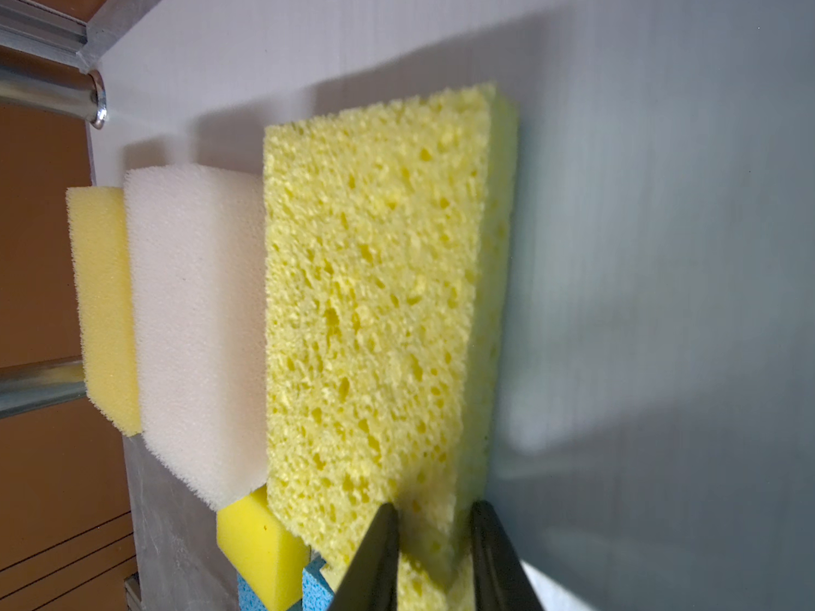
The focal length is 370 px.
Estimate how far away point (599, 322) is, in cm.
7.5
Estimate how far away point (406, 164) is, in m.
0.08
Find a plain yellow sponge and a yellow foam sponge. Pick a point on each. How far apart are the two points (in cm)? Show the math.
Plain yellow sponge: at (266, 552), depth ≈ 24.8 cm
Yellow foam sponge: at (95, 205), depth ≈ 16.8 cm
Difference across the image ≈ 20.3 cm
Depth difference = 24.8 − 16.8 = 8.0 cm
Distance = √(difference across the image² + depth difference²) = √(20.3² + 8.0²) = 21.8 cm
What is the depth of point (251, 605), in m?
0.29
